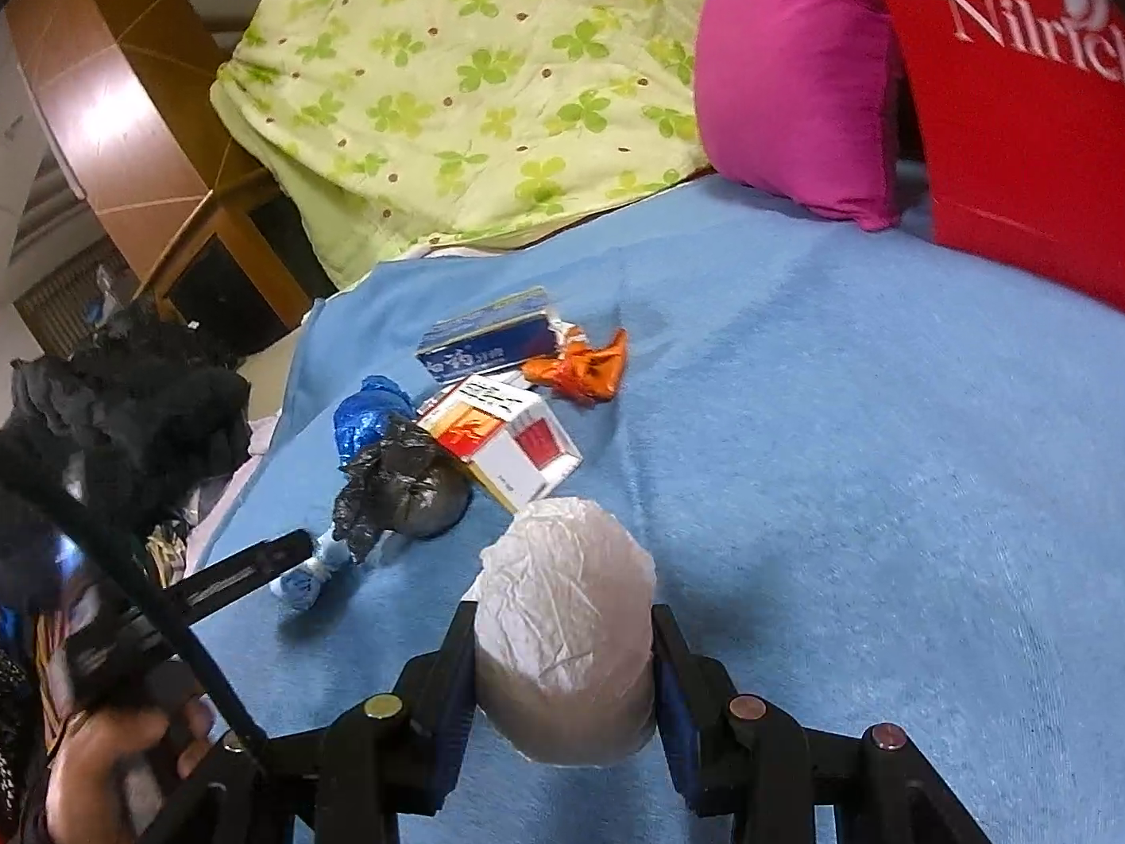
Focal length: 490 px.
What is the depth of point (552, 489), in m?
0.245
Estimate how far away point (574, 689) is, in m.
0.091
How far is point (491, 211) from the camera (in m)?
0.729
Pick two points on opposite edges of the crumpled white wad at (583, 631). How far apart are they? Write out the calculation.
Physical span ≈ 3.8 cm
Edges: (474, 631), (652, 631)
Apparent span = 652 - 474 = 178 px
